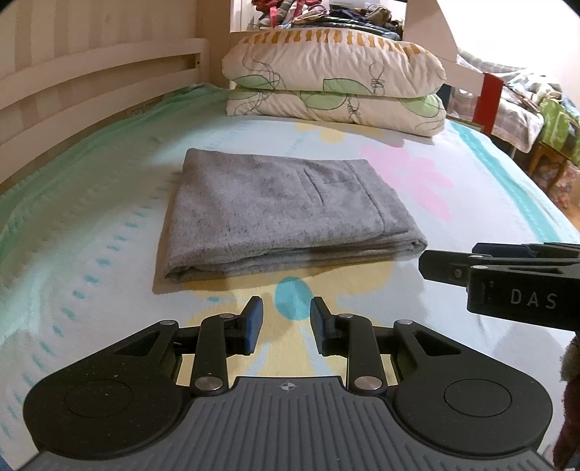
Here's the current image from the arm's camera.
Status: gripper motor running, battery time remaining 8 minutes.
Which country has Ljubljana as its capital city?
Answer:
Slovenia
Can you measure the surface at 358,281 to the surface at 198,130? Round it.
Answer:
About 0.51 meters.
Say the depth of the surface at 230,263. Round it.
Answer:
The depth is 0.24 meters.
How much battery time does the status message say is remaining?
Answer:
The status message says 8 minutes of battery time remain.
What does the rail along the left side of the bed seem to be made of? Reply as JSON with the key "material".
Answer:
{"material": "wood"}
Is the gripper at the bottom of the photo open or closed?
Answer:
Open
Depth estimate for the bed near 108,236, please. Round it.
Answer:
Somewhere near 0.28 meters.
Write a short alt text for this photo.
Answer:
Gripper facing folded grey cloth on a bed
